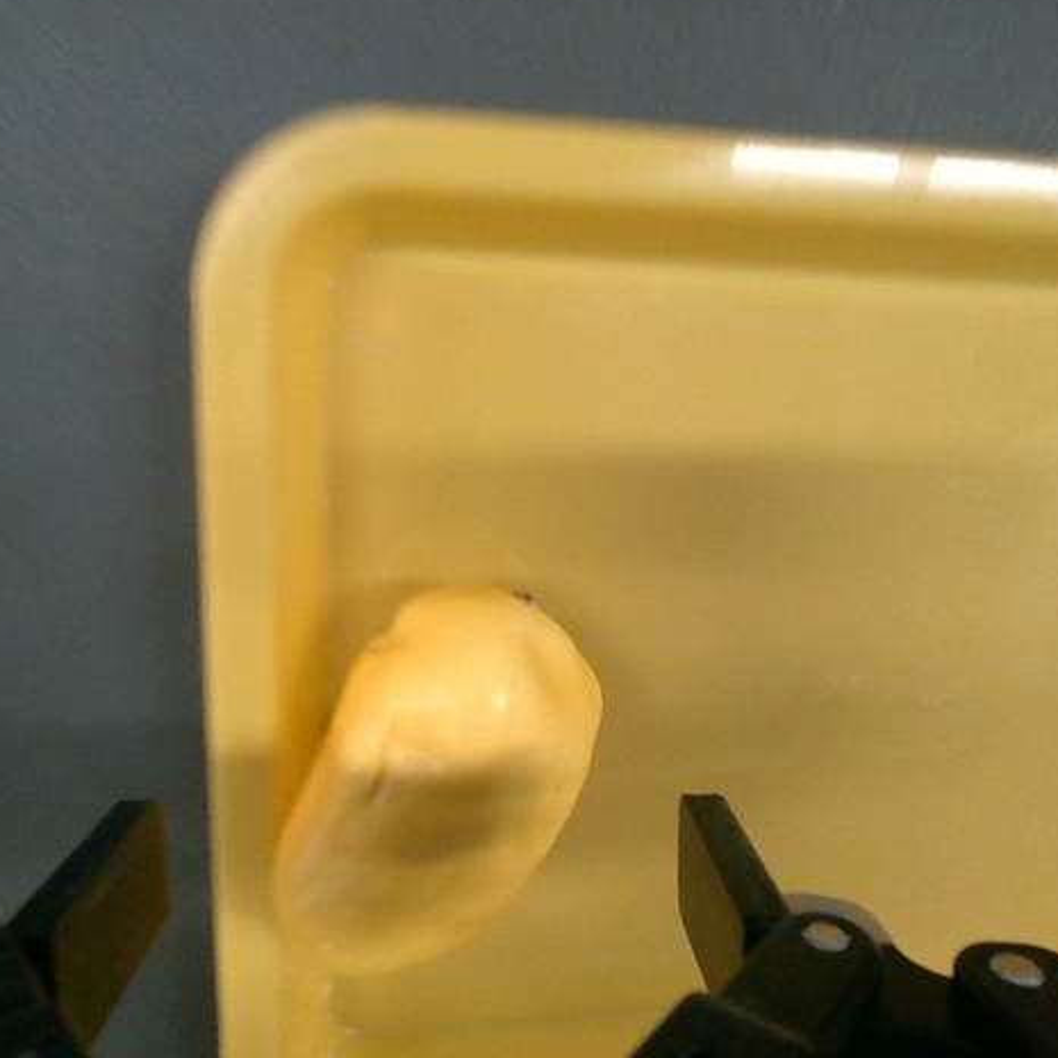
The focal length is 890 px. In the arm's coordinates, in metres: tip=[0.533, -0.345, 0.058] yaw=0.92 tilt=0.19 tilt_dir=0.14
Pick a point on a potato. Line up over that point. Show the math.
Potato: pixel (440, 777)
Where the gripper would land: (417, 796)
Offset right in the picture ≈ 0.005 m
Offset up in the picture ≈ 0.004 m
Picture right, in the arm's axes = (cos(yaw), sin(yaw)) = (cos(0.92), sin(0.92)) = (0.606, 0.796)
Picture up, in the arm's axes = (-sin(yaw), cos(yaw)) = (-0.796, 0.606)
Move = offset right × picture right + offset up × picture up = 0.005 × (0.606, 0.796) + 0.004 × (-0.796, 0.606) = (0.000, 0.006) m
Goal = tip + move = (0.533, -0.345) + (0.000, 0.006) = (0.533, -0.339) m
Length of the move = √(0.000² + 0.006²) = 0.006 m
Lined up before moving (within 0.02 m)? 0.006 < 0.02, so yes
